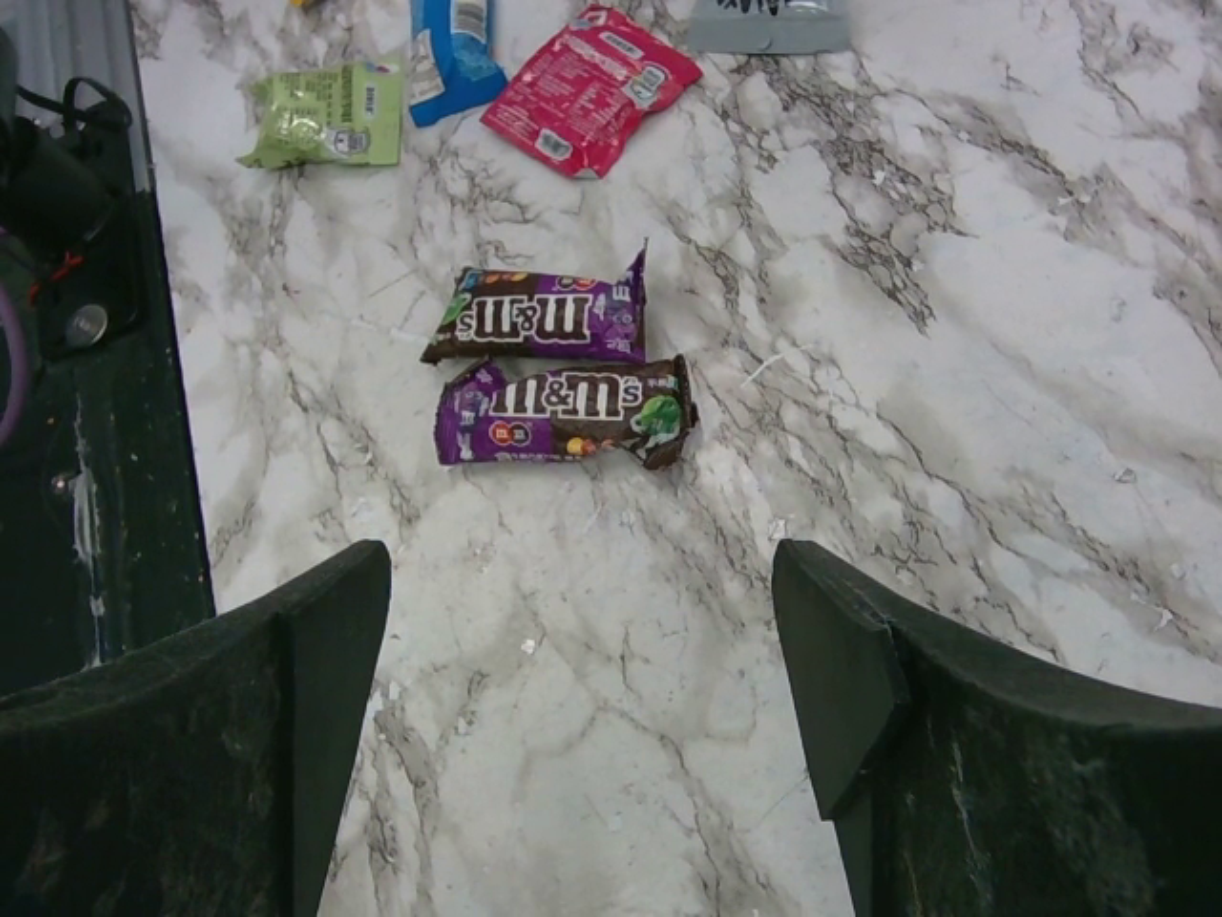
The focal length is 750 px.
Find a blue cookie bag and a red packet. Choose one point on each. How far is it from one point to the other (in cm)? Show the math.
Blue cookie bag: at (455, 75), depth ≈ 44.2 cm
Red packet: at (604, 75), depth ≈ 43.2 cm
Offset in the image plane ≈ 8.9 cm
Depth offset = 44.2 − 43.2 = 1.0 cm
Distance = √(offset in the image plane² + depth offset²) = √(8.9² + 1.0²) = 9.0 cm
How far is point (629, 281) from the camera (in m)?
0.36
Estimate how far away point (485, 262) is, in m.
0.42
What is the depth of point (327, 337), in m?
0.42
